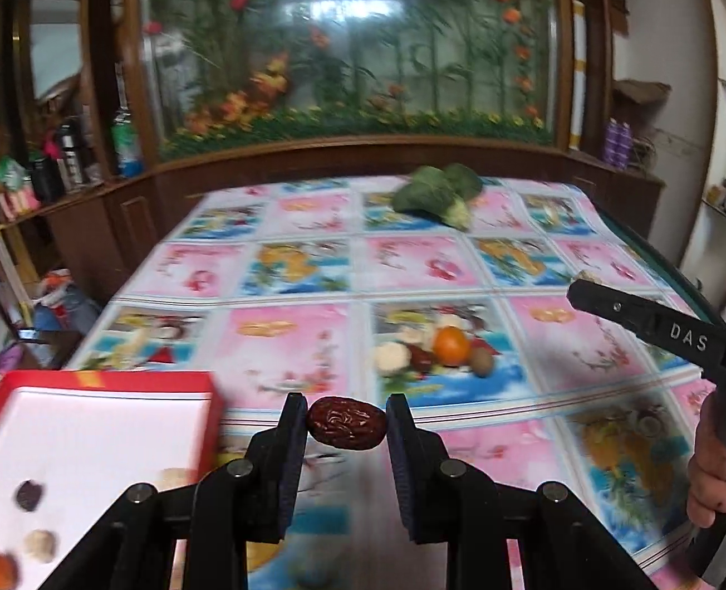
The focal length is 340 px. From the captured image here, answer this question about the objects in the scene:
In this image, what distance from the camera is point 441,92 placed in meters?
1.209

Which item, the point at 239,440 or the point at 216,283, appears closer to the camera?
the point at 239,440

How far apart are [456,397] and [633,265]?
1.352ft

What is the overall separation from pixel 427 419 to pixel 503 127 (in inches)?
55.71

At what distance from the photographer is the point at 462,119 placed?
1.256m

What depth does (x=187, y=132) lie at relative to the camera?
119.0 centimetres

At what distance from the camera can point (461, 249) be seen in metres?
0.434

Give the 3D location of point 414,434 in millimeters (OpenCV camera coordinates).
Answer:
(15, 40, 93)

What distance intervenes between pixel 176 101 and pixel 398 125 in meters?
0.935

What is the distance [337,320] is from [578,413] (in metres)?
0.229

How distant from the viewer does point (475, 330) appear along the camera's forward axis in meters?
0.305

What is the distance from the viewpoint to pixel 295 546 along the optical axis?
0.505ft

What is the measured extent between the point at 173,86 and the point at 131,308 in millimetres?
1274

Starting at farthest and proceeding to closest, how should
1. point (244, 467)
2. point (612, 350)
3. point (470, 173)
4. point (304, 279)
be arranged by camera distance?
point (470, 173) → point (304, 279) → point (612, 350) → point (244, 467)

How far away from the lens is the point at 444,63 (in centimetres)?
113.6

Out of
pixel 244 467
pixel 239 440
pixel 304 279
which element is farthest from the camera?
pixel 304 279

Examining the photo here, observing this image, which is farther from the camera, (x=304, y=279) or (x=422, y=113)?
(x=422, y=113)

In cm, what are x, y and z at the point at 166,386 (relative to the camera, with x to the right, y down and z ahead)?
(-14.5, 6.6, 21.7)

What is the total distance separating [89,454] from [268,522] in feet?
0.732

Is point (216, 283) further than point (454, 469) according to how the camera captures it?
Yes

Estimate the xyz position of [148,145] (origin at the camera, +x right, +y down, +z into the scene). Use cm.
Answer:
(-89.1, -65.1, 114.7)

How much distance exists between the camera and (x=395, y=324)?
0.314 metres

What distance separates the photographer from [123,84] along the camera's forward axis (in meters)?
1.053
